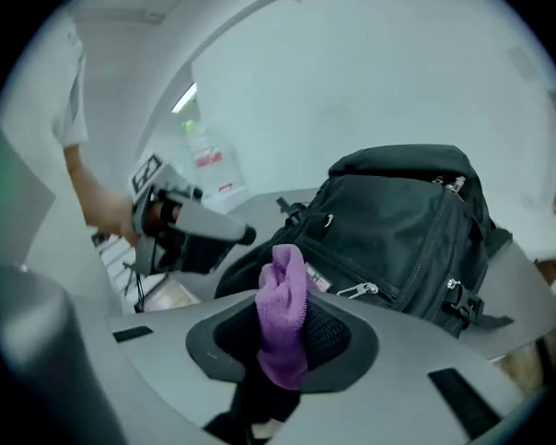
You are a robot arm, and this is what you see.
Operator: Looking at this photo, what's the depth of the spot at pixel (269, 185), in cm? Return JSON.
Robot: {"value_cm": 99.0}
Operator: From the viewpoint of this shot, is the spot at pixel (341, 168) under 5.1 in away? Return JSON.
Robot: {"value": false}
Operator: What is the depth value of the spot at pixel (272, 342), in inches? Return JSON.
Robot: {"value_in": 3.3}
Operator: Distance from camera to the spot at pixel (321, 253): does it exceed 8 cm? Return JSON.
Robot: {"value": true}
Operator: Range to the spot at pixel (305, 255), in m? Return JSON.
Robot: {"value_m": 0.213}
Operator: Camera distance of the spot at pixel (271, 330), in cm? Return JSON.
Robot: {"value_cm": 8.2}
